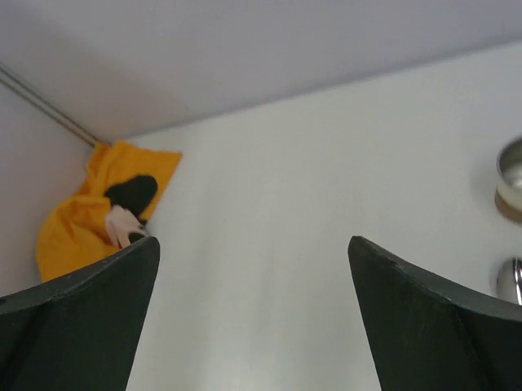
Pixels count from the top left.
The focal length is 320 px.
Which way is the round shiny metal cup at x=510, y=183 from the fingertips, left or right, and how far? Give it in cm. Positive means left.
-25.5
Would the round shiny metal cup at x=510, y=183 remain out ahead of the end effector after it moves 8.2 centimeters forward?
Yes
